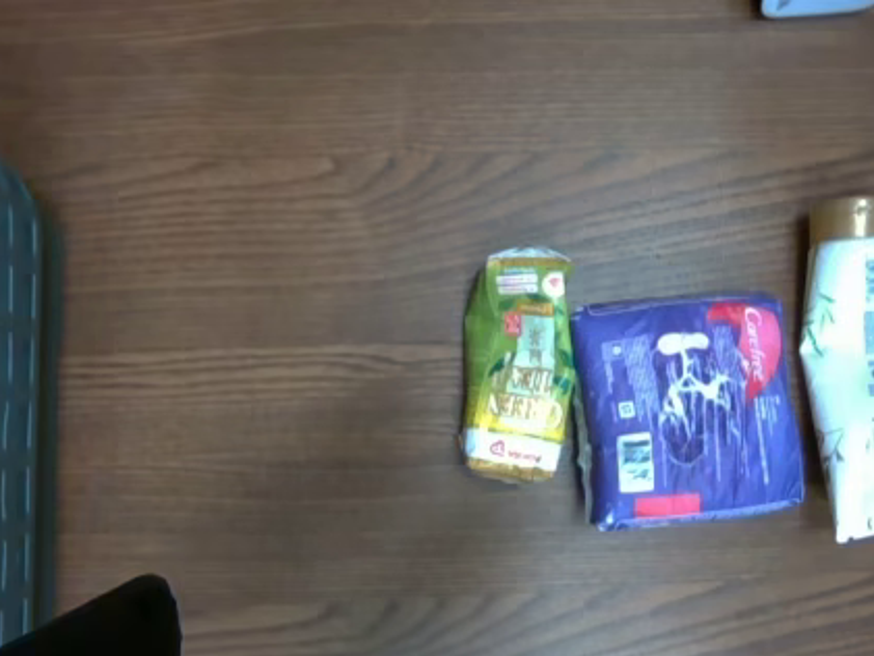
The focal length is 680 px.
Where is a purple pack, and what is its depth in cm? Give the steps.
Pixel: (696, 407)
Edge pixels: (678, 297), (696, 520)
Size in the image = sqrt((696 - 678)^2 + (520 - 297)^2) = 224 px
Actual size: about 12.7 cm
Distance from the camera = focal length * actual size / size in the image = 680 * 12.7 / 224 = 38.6 cm
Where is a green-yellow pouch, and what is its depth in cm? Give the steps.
Pixel: (517, 364)
Edge pixels: (516, 480), (520, 250)
Size in the image = sqrt((520 - 516)^2 + (480 - 250)^2) = 230 px
Actual size: about 13.4 cm
Distance from the camera = focal length * actual size / size in the image = 680 * 13.4 / 230 = 39.6 cm
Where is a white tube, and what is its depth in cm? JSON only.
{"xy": [858, 374], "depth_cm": 41.2}
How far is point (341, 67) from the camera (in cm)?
43.9
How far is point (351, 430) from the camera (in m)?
0.427
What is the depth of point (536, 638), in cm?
42.7
